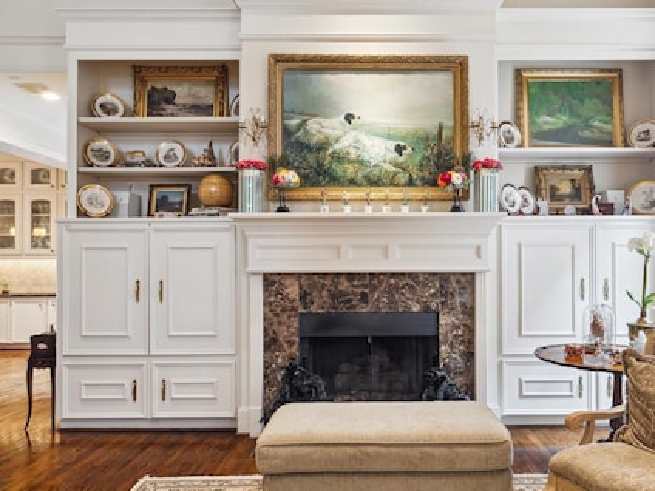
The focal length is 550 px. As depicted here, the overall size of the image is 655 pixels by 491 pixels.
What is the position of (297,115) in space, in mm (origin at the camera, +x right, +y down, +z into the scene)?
(-211, -949, 4083)

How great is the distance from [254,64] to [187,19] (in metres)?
0.61

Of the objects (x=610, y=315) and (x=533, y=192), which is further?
(x=533, y=192)

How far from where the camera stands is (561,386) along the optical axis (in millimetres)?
3867

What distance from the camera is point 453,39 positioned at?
158 inches

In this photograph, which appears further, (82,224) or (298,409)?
(82,224)

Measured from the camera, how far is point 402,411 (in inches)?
101

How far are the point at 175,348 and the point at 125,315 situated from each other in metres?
0.44

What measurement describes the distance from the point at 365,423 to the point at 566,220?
7.83 feet

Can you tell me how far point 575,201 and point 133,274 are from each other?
11.3 feet

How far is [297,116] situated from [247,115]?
36 centimetres

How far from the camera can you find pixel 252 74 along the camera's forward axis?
4103 mm

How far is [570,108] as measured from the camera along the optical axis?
4.26 meters

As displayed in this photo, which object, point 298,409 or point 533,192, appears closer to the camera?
point 298,409

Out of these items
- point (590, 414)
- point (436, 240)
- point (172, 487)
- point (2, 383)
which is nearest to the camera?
point (590, 414)

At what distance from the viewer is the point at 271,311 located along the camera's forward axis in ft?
13.0

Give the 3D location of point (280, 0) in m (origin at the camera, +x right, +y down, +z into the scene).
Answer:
(-0.32, -1.74, 4.03)

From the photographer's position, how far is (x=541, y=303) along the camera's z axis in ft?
12.8

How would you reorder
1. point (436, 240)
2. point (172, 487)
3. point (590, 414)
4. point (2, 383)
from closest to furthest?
point (590, 414)
point (172, 487)
point (436, 240)
point (2, 383)

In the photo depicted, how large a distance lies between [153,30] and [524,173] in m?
3.03

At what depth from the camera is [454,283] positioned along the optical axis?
3.88 meters

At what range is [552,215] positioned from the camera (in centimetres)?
415

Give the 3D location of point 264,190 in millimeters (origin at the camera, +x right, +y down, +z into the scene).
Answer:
(-447, -394, 4058)
